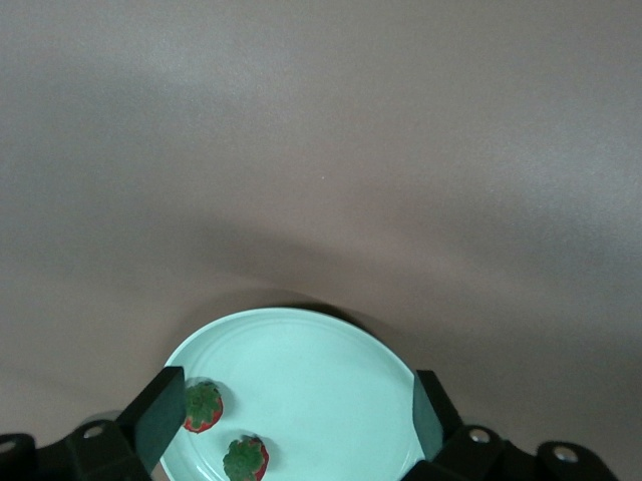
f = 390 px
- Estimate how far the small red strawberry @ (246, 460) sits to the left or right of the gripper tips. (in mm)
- left 45 mm
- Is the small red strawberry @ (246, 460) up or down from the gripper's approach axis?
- down
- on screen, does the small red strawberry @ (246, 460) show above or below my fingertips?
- below
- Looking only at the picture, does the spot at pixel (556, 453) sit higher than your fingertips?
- no
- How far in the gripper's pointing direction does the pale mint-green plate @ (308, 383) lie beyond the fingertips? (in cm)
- approx. 10.6 cm
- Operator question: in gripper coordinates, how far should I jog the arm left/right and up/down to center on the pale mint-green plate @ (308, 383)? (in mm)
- left 1 mm, down 45 mm
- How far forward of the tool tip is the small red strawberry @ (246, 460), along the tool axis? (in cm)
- approx. 10.0 cm
